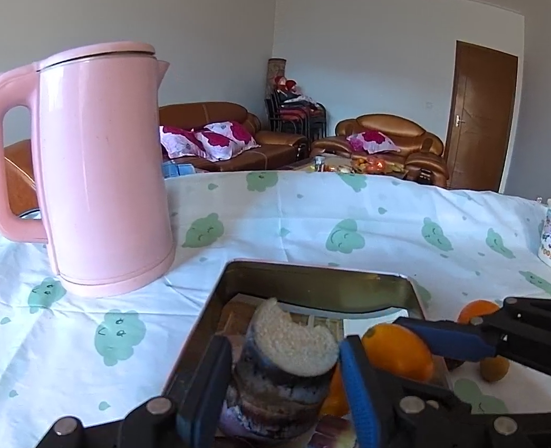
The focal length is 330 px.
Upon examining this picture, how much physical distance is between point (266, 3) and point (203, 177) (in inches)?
184.20

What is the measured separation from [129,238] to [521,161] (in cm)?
427.7

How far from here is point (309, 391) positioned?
3.97 inches

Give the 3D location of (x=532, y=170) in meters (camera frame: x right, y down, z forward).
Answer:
(2.821, -0.696, 2.704)

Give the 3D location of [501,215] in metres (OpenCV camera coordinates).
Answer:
(0.379, -0.027, 0.447)

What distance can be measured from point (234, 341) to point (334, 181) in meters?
0.29

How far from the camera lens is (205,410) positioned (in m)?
0.07

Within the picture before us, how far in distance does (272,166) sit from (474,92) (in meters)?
2.91

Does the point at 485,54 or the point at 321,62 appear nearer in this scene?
the point at 485,54

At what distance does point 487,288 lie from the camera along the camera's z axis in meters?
0.30

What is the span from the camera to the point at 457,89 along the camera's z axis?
3.48 meters

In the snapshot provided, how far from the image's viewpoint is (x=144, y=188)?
11.10 inches

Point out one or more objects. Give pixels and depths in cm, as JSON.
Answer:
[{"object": "orange", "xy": [399, 353], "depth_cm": 12.8}, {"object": "small dark fruit", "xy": [494, 369], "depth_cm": 17.9}, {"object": "pink kettle", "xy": [104, 166], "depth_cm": 24.7}, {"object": "metal tray", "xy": [320, 279], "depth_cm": 25.0}]

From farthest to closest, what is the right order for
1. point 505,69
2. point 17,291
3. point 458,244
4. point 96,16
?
1. point 505,69
2. point 96,16
3. point 458,244
4. point 17,291

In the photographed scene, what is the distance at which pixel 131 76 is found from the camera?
23.6 cm

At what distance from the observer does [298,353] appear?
0.345 feet

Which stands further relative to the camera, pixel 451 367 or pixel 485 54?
pixel 485 54

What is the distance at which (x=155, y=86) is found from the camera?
274mm
